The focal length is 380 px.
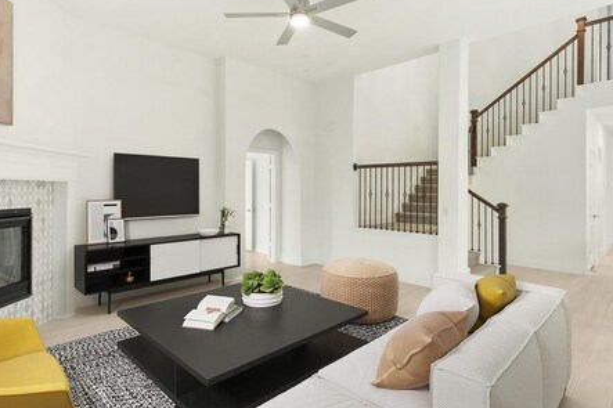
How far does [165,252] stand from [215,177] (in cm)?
146

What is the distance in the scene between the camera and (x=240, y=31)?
4247 millimetres

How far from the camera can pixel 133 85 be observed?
4.46m

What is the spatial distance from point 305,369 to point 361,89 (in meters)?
5.10

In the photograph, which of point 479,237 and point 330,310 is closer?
point 330,310

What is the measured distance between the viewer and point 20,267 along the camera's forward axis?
350cm

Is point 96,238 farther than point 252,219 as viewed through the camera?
No

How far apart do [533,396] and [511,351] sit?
25cm

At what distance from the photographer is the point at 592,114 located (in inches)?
227

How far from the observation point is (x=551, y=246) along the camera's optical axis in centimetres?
609

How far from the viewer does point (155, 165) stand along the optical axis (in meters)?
4.65

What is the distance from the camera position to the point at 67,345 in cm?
311

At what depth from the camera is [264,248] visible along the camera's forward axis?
7.30 m

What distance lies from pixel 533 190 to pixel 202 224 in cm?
536

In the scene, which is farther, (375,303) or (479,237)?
(479,237)

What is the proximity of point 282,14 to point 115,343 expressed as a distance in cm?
301

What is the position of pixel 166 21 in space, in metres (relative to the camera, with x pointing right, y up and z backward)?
(-1.54, 2.01, -4.02)

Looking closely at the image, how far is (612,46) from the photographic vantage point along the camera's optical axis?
283 inches

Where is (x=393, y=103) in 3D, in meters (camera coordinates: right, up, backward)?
(1.69, 1.98, -7.21)

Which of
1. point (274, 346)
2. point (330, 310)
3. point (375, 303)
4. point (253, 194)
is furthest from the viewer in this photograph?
point (253, 194)

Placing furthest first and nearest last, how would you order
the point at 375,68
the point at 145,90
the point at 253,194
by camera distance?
the point at 253,194
the point at 375,68
the point at 145,90

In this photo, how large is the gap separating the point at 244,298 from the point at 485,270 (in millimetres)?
3892

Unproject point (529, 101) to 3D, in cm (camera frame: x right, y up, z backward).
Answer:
(416, 193, -695)
